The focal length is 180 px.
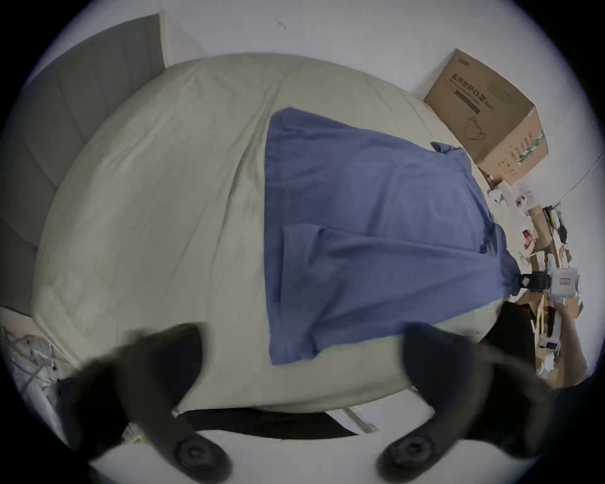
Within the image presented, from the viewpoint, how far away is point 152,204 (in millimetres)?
170

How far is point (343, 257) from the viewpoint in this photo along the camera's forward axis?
191 millimetres

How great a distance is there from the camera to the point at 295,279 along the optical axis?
17.3cm

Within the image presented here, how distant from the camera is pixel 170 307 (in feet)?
0.45

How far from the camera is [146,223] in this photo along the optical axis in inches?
6.31

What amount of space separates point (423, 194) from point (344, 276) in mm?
233

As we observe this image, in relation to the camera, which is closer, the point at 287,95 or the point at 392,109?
the point at 287,95

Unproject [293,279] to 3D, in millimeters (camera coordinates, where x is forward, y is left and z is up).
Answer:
(173, 9, -35)

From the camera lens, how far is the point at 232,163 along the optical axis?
0.21 meters

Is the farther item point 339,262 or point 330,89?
point 330,89

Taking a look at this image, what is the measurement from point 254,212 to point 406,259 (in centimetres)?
19.5

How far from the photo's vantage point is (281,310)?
161 mm

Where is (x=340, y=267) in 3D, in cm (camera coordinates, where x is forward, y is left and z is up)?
(18.6, -4.0, -2.7)

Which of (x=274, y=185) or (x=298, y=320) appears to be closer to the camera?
(x=298, y=320)

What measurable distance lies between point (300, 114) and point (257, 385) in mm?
414

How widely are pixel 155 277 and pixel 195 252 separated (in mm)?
54

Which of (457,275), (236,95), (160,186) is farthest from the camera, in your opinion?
(236,95)

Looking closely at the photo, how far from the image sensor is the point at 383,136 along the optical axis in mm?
321

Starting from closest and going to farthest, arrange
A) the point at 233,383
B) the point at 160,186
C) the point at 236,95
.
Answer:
1. the point at 233,383
2. the point at 160,186
3. the point at 236,95

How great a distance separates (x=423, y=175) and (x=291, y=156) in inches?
10.74

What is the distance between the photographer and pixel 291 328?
0.16 m

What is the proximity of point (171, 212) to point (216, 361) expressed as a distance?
16.9 centimetres

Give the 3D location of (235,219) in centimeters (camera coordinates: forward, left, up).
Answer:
(18.5, 7.3, 2.5)
